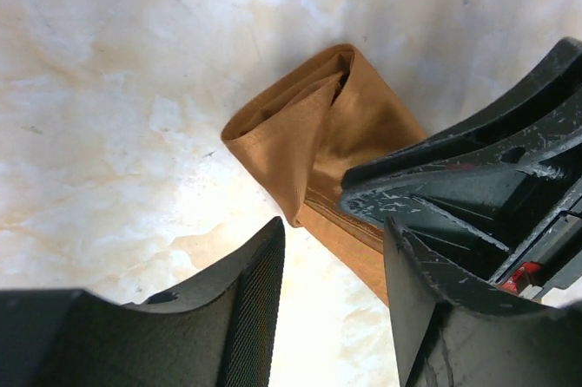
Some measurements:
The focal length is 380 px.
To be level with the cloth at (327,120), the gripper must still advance 6.0 cm.
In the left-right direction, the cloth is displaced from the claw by 0.4 cm left.
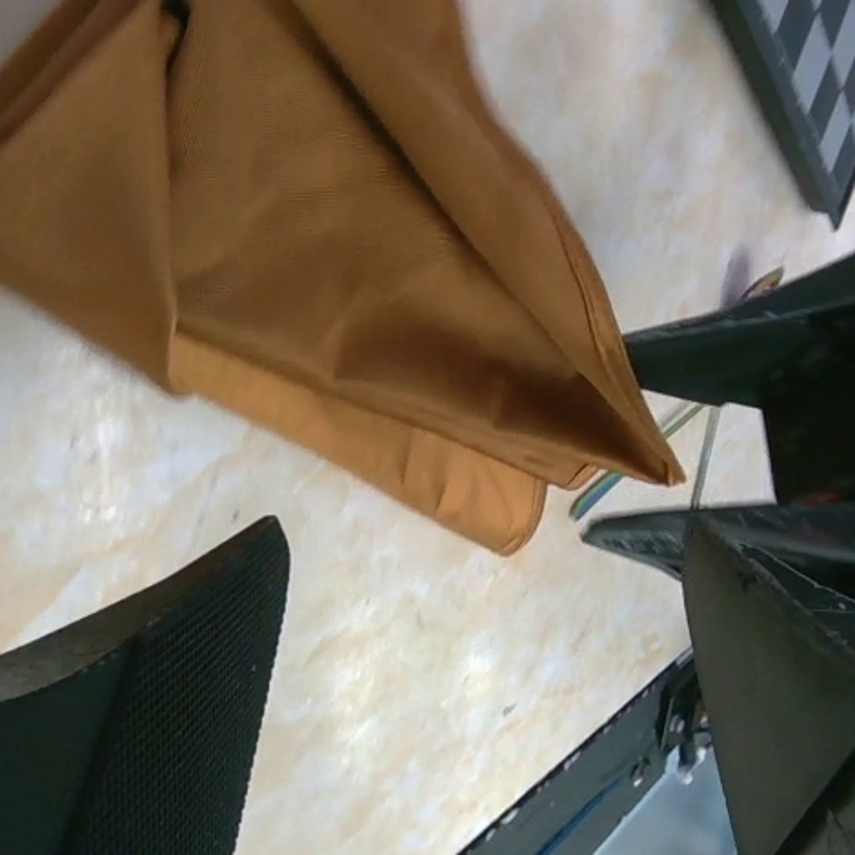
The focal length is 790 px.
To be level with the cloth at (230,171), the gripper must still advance 9.3 cm.
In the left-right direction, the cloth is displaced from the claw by 6.3 cm left.
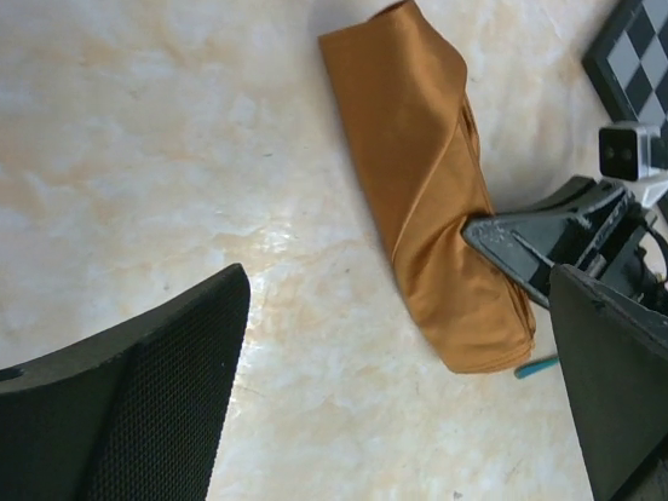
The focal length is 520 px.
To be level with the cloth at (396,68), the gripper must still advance 14.9 cm.
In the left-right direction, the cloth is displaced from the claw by 0.2 cm left.
